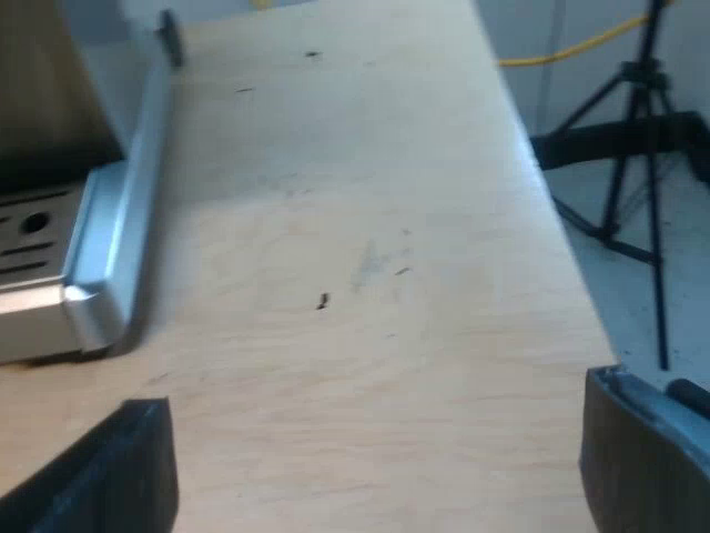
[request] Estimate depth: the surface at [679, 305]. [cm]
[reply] 130
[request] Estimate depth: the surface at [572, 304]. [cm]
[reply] 41
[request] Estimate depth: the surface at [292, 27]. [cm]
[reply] 67
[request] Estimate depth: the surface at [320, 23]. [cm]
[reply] 67
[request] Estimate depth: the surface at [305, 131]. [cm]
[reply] 56
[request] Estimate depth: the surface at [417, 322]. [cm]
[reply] 42
